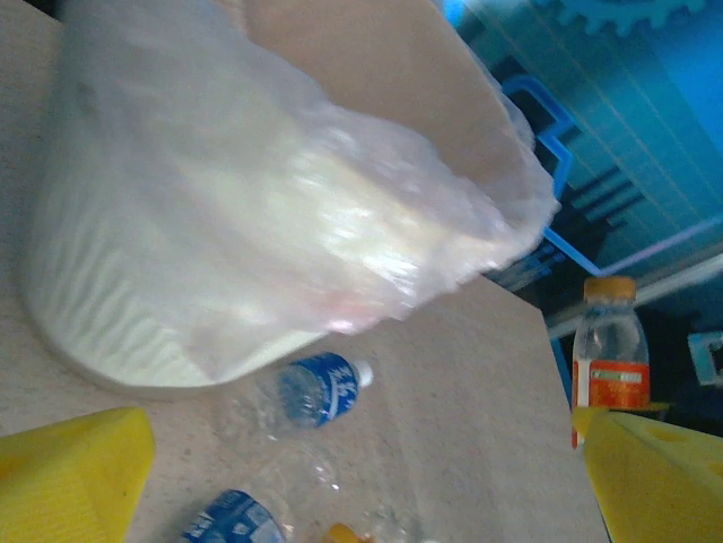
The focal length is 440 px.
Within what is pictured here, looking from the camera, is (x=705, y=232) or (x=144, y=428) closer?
(x=144, y=428)

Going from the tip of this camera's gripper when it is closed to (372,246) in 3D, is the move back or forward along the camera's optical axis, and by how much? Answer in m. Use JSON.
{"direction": "forward", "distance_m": 0.027}

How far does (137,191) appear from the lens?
0.139 metres

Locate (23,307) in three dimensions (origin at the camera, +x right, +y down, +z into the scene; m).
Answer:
(-0.249, 0.027, 0.320)

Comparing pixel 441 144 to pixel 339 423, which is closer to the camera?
pixel 441 144

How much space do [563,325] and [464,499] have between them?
0.550 m

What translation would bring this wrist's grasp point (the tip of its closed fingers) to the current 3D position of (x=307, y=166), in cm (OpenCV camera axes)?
(-1.4, -6.0, 1.4)

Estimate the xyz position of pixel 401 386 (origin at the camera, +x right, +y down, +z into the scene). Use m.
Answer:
(0.050, 0.145, 0.552)

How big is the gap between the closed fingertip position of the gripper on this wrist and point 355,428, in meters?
0.404

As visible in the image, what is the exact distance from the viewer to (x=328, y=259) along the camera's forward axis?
0.122 m

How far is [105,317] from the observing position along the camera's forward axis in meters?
0.248

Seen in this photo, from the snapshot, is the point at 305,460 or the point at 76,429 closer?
the point at 76,429

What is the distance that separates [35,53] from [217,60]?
17.88 inches

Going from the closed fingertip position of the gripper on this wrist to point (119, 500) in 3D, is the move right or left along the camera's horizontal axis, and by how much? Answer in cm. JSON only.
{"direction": "left", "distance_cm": 4.7}

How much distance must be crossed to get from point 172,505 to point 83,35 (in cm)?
31.4

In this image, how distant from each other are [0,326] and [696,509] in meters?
0.390

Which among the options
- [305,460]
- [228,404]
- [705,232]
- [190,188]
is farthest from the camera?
[705,232]

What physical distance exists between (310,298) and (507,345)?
723 mm

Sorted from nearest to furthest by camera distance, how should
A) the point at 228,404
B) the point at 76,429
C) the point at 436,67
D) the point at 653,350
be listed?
1. the point at 76,429
2. the point at 436,67
3. the point at 228,404
4. the point at 653,350

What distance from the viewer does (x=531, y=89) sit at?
1.802 feet

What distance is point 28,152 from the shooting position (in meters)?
0.378

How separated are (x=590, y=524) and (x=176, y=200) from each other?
0.814 m

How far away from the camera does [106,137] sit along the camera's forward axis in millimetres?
144

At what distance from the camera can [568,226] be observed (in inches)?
29.55

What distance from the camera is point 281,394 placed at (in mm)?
378

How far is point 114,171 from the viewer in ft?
0.467

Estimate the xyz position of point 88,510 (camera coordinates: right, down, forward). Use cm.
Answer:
(-4.6, 4.1, 7.4)
